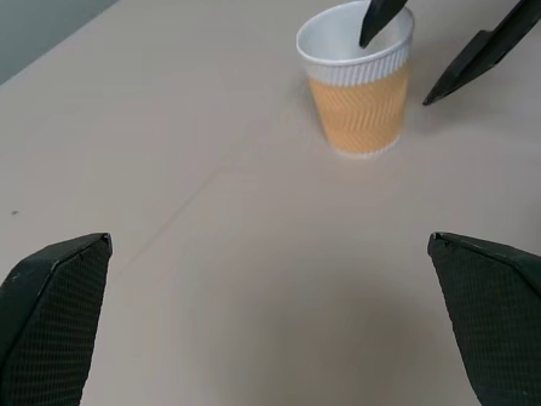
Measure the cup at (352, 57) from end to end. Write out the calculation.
Physical size: about 10.0 cm
Opposite edges: (343, 152), (358, 2)
Size in the image = sqrt((358 - 343)^2 + (152 - 2)^2) = 151 px
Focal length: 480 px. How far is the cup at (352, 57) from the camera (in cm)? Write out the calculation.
Distance = focal length * physical size / size in the image = 480 * 10.0 / 151 = 31.8 cm
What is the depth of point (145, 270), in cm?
32.5
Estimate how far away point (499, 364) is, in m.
0.079
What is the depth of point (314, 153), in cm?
35.3
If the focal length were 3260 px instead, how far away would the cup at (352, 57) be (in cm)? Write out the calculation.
Distance = focal length * physical size / size in the image = 3260 * 10.0 / 151 = 215.9 cm
